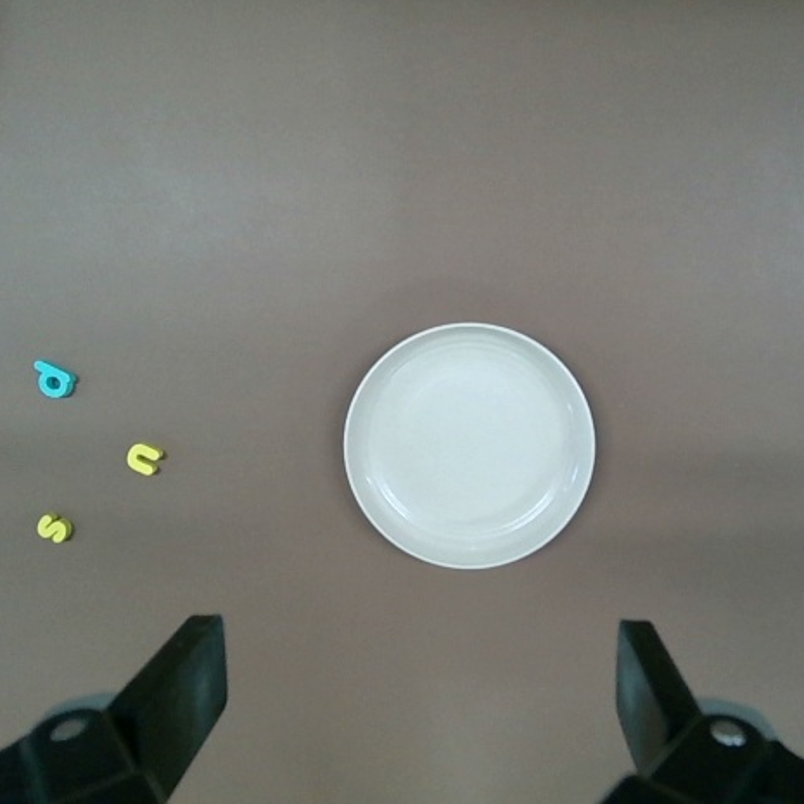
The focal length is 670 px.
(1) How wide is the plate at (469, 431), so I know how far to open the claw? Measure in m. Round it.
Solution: 0.20 m
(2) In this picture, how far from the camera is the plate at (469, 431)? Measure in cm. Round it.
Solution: 54 cm
